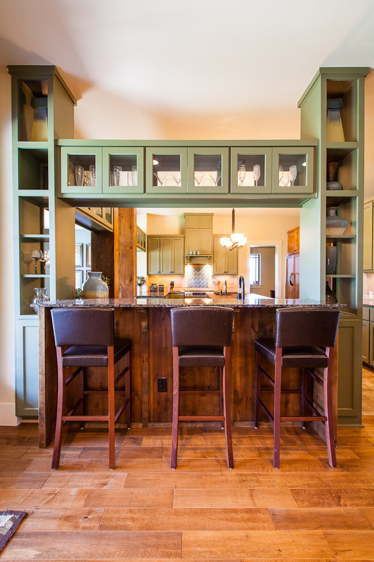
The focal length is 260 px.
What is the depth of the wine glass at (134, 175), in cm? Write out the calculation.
Edge pixels: (134, 165), (133, 186)
Physical span ~ 17.7 cm
Apparent span = sqrt((134 - 133)**2 + (186 - 165)**2) = 21 px
Depth = focal length * physical span / apparent span = 260 * 17.7 / 21 = 219.1 cm
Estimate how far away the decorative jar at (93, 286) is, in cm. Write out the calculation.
Edge pixels: (95, 271), (95, 298)
Physical span ~ 24.1 cm
Apparent span = 298 - 271 = 27 px
Depth = focal length * physical span / apparent span = 260 * 24.1 / 27 = 232.1 cm
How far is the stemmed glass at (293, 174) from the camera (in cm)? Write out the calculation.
Edge pixels: (293, 164), (293, 186)
Physical span ~ 17.9 cm
Apparent span = 186 - 164 = 22 px
Depth = focal length * physical span / apparent span = 260 * 17.9 / 22 = 211.5 cm
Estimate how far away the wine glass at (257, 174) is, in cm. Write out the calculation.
Edge pixels: (256, 164), (256, 186)
Physical span ~ 18.2 cm
Apparent span = 186 - 164 = 22 px
Depth = focal length * physical span / apparent span = 260 * 18.2 / 22 = 215.1 cm
